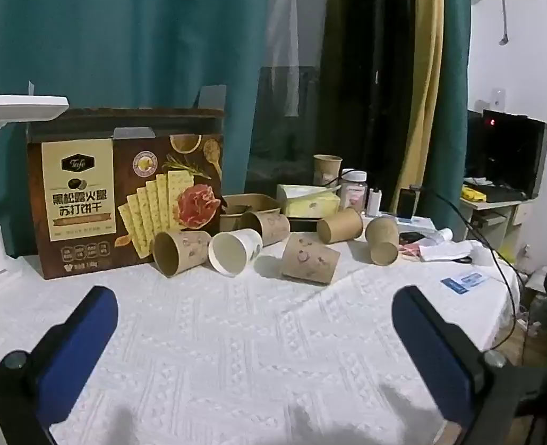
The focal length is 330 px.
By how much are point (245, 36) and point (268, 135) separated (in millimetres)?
949

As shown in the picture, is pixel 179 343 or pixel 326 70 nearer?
pixel 179 343

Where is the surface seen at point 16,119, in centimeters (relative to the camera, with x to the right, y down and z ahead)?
(-30.3, -11.5, 28.3)

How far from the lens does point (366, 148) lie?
1309 mm

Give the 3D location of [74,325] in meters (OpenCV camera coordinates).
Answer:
(-0.058, 0.032, 0.080)

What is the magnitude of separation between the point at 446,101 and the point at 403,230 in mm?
695

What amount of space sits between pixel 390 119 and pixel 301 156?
45.4 centimetres

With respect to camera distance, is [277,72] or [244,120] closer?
[244,120]

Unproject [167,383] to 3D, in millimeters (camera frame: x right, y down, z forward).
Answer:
(-110, 174, 306)

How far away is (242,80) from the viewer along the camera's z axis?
2.014 feet

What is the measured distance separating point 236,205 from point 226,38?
377mm

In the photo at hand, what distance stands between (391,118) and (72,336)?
137.1 centimetres

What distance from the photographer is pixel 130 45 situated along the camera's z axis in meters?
0.500

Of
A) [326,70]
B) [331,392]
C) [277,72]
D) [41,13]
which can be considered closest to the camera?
[331,392]

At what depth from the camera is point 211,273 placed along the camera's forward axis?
53.8 centimetres

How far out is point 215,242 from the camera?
0.540 m

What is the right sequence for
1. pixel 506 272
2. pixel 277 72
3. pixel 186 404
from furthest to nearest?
pixel 277 72 > pixel 506 272 > pixel 186 404

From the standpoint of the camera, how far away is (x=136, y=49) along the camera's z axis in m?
0.515

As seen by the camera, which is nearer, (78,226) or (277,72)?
(78,226)

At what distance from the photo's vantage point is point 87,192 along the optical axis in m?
0.433

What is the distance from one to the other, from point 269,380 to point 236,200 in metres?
0.494

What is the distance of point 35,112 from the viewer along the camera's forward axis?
0.983ft

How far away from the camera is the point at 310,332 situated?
16.52 inches
